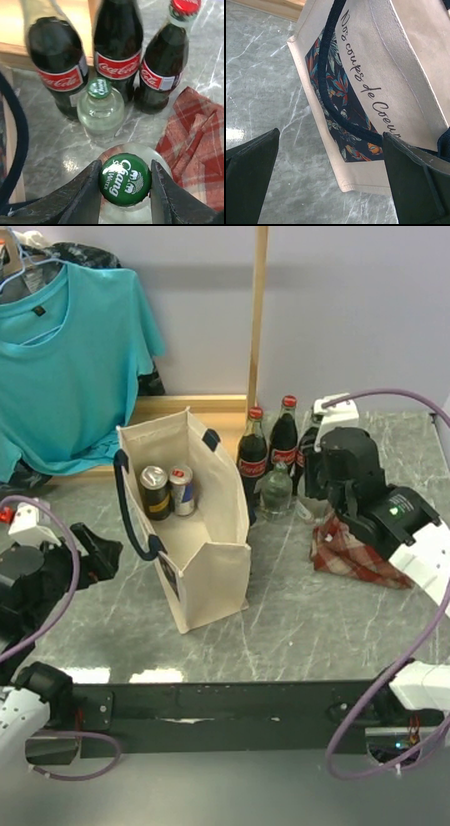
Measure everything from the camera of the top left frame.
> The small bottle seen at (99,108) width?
6.7 centimeters
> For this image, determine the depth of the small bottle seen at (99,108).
30.8 centimeters
